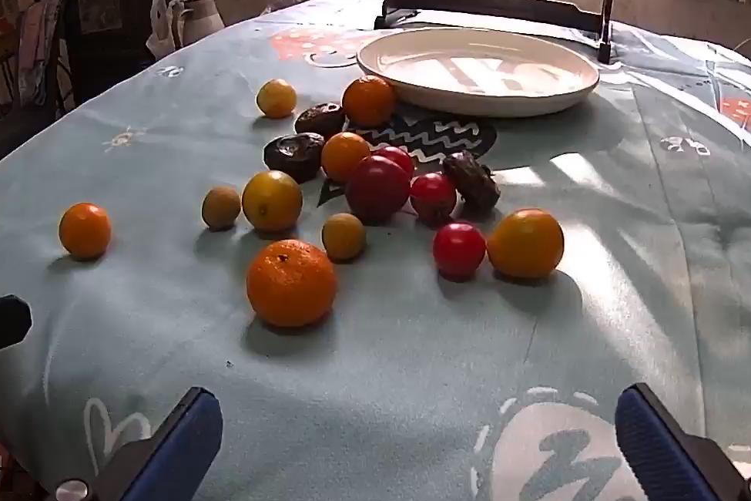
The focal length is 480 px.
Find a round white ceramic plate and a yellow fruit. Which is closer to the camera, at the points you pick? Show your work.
Round white ceramic plate: at (450, 70), depth ~ 51.3 cm
Yellow fruit: at (270, 195), depth ~ 27.0 cm
Depths: 27.0 < 51.3
Closer to the camera: yellow fruit
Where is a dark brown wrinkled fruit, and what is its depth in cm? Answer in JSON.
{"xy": [296, 153], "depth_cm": 32.9}
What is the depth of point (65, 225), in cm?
24.9
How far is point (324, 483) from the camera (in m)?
0.154
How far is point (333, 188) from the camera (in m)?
0.328
